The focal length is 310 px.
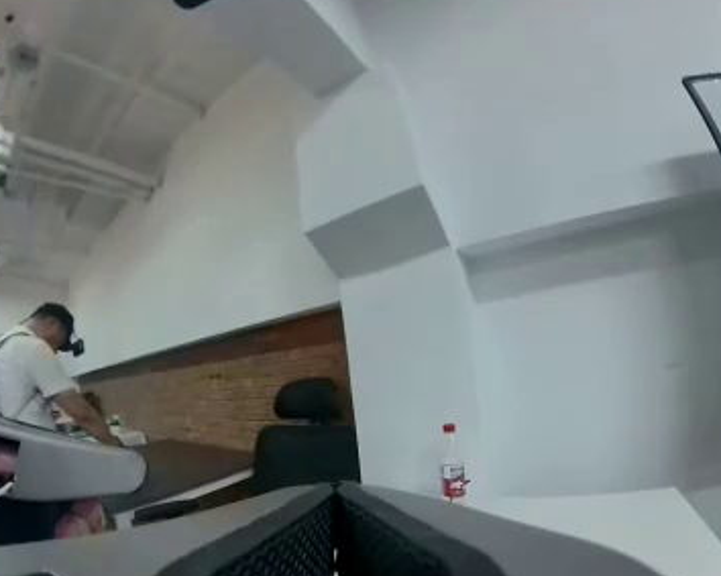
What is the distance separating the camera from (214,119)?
1783 millimetres

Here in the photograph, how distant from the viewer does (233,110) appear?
167.6 cm

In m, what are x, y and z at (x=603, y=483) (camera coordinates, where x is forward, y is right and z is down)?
(0.665, 0.722, 0.536)

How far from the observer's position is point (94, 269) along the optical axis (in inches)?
111.12

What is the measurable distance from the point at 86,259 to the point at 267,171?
11.478 ft

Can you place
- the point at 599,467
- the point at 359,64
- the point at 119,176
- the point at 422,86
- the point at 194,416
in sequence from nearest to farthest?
the point at 599,467 → the point at 359,64 → the point at 422,86 → the point at 194,416 → the point at 119,176

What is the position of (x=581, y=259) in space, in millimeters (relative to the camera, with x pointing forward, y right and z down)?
(824, 652, -97)

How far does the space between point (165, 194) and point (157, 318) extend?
0.915 m

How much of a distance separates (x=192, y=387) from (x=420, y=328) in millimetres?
1553

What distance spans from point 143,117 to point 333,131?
1.876 metres

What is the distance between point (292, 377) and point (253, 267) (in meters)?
0.528

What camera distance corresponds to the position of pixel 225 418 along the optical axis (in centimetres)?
150.1

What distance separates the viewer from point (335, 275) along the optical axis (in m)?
1.029

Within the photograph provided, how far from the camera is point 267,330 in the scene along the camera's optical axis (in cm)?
141.0

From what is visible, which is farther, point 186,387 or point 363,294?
point 186,387

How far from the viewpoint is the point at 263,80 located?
5.156ft

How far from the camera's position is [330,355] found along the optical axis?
1.222 meters

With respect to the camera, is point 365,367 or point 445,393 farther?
point 365,367

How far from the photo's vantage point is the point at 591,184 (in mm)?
712

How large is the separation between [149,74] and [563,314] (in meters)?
2.479

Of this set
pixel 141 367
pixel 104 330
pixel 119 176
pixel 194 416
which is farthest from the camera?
pixel 104 330

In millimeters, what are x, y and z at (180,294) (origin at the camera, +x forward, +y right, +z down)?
(1656, -1067, 17)

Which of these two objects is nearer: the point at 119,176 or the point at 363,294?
the point at 363,294
